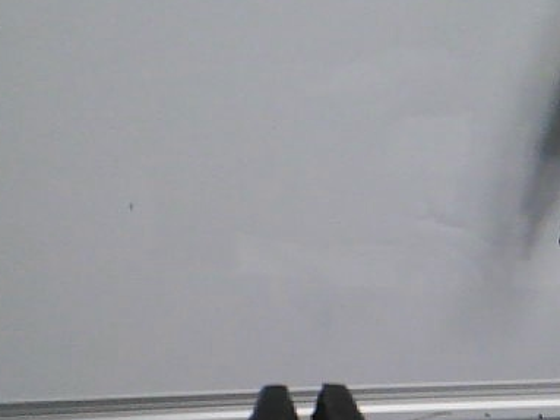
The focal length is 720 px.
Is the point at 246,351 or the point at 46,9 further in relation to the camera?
the point at 246,351

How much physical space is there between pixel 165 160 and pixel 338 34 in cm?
7.7

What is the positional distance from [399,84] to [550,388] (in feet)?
0.526

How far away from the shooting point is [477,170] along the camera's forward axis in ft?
0.922

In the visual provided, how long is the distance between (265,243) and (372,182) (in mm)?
48

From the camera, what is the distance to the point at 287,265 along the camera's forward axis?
288mm

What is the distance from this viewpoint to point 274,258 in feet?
0.938

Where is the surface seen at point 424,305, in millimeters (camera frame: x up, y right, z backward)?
(-40, 61, -301)

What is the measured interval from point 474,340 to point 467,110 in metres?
0.102

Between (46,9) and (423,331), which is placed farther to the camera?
(423,331)

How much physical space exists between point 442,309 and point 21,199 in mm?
173

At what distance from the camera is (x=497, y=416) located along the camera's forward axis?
32.2cm

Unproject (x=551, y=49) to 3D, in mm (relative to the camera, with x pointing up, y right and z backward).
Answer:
(60, 101, -267)

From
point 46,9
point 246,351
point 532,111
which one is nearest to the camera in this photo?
point 46,9

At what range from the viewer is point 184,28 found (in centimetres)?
25.2

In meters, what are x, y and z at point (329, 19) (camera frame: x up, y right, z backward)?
(0.067, 0.018, -0.255)

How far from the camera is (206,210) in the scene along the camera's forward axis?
0.905 feet

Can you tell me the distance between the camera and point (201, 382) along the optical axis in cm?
30.5

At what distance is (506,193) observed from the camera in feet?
0.937

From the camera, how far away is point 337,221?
283 millimetres

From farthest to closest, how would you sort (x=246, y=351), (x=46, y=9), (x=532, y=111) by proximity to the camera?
(x=246, y=351) → (x=532, y=111) → (x=46, y=9)

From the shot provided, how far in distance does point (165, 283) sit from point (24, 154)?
0.232ft
